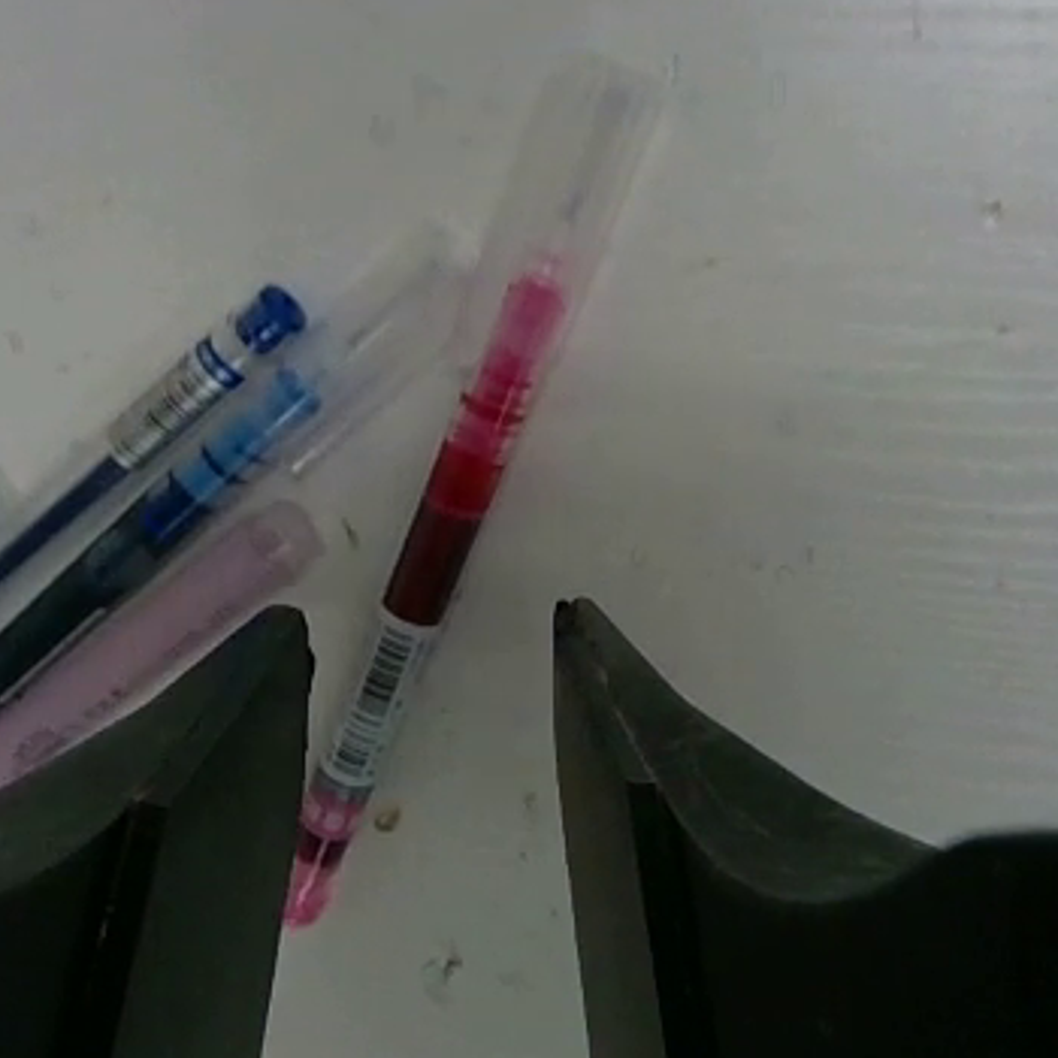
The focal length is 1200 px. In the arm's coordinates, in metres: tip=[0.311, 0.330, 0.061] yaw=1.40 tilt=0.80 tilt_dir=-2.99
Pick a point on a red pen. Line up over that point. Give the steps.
Red pen: pixel (460, 497)
Where the gripper would land: (500, 579)
Error right in the picture ≈ -0.003 m
Error up in the picture ≈ 0.014 m
Picture right, in the arm's axes = (cos(yaw), sin(yaw)) = (cos(1.40), sin(1.40)) = (0.170, 0.985)
Picture up, in the arm's axes = (-sin(yaw), cos(yaw)) = (-0.985, 0.170)
Move = error right * picture right + error up * picture up = -0.003 * (0.170, 0.985) + 0.014 * (-0.985, 0.170) = (-0.014, -0.001) m
New position = tip + move = (0.311, 0.330) + (-0.014, -0.001) = (0.297, 0.329) m
Distance to move = sqrt((-0.014)^2 + (-0.001)^2) = 0.014 m
Lined up before the move (within 0.02 m)? 0.014 < 0.02, so yes
